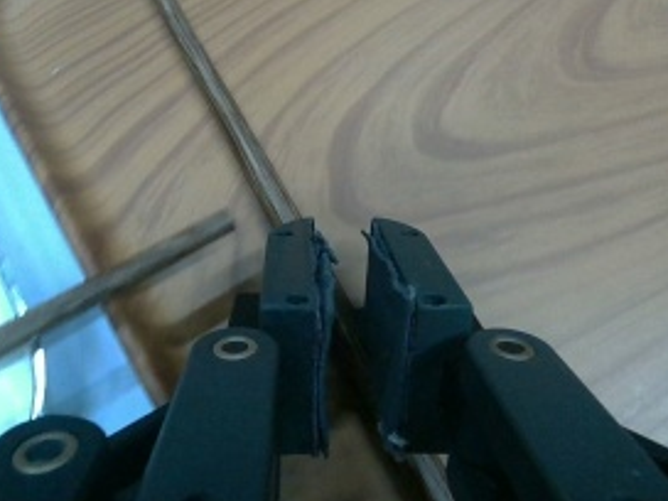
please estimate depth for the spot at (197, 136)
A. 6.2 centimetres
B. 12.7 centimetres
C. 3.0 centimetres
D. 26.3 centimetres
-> B
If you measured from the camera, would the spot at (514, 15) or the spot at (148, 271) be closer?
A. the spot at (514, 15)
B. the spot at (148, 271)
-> B
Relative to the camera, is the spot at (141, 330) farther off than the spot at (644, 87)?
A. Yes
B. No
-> B
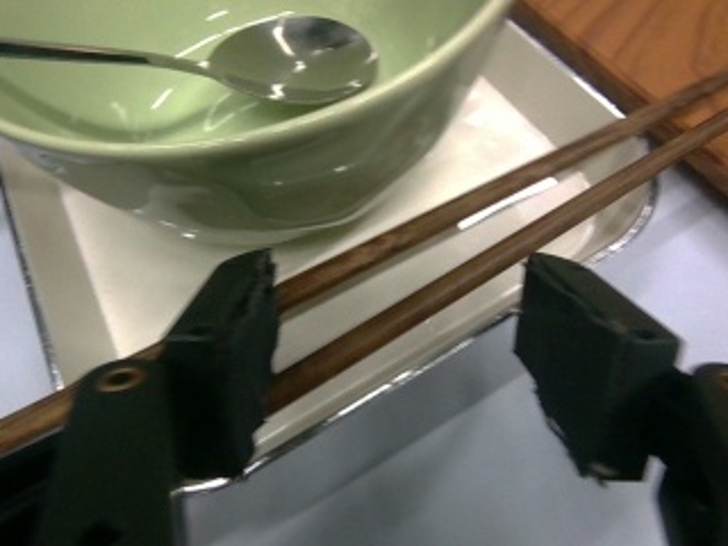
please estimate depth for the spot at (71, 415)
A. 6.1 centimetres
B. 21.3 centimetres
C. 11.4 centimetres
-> A
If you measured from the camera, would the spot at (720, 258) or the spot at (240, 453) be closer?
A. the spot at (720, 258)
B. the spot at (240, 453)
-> B
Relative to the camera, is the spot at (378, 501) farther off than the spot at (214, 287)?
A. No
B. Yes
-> B
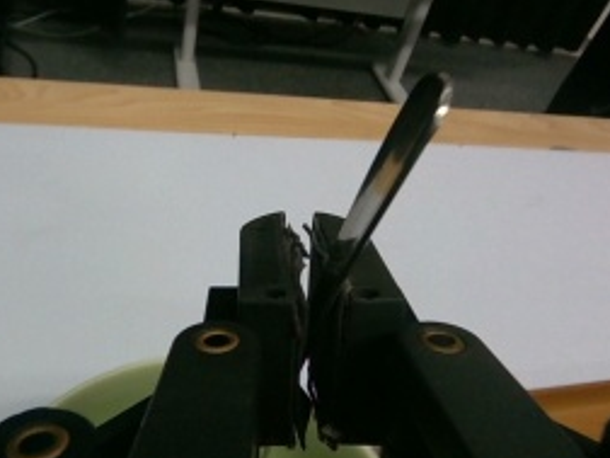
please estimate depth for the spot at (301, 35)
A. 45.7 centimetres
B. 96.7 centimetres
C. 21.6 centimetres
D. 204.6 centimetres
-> D
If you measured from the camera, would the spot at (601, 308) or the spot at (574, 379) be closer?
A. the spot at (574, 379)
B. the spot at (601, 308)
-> A
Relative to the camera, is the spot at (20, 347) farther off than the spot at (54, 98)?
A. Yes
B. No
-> B
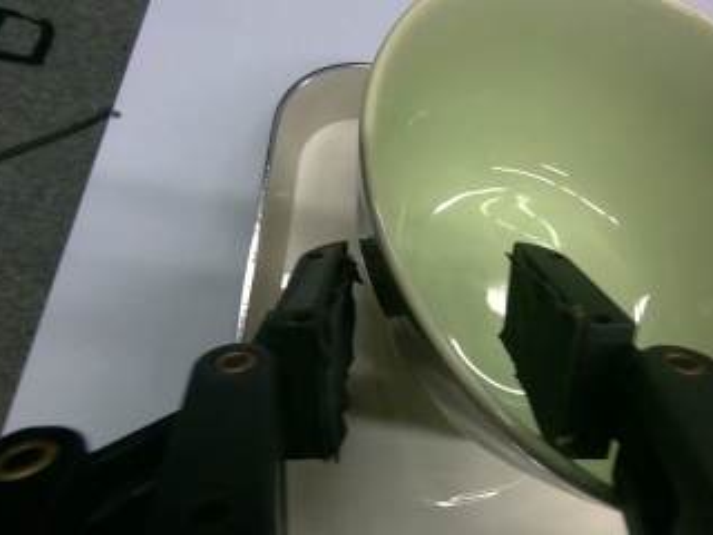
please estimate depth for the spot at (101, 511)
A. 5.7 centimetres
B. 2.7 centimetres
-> A
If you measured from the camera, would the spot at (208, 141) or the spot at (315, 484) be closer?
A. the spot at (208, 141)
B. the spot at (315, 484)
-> B
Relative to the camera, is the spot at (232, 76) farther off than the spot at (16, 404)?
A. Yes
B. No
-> A
